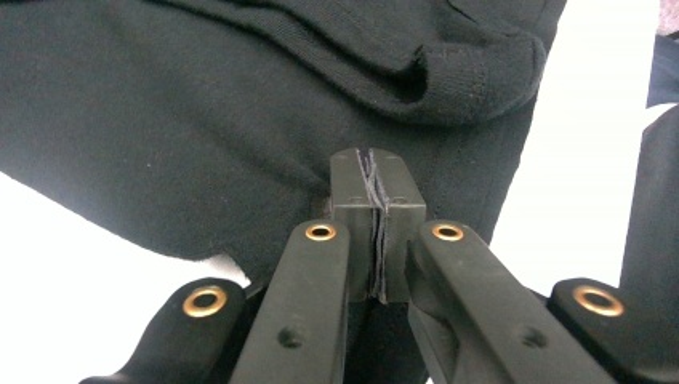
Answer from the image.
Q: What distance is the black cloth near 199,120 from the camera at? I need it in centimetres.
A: Approx. 12.5 centimetres
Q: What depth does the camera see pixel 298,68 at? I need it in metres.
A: Approx. 0.135 metres
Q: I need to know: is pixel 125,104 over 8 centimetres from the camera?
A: Yes
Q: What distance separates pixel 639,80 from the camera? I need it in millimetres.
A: Approx. 143 millimetres
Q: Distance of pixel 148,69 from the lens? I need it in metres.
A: Approx. 0.134 metres
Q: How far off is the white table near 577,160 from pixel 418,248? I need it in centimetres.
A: Approx. 9.1 centimetres
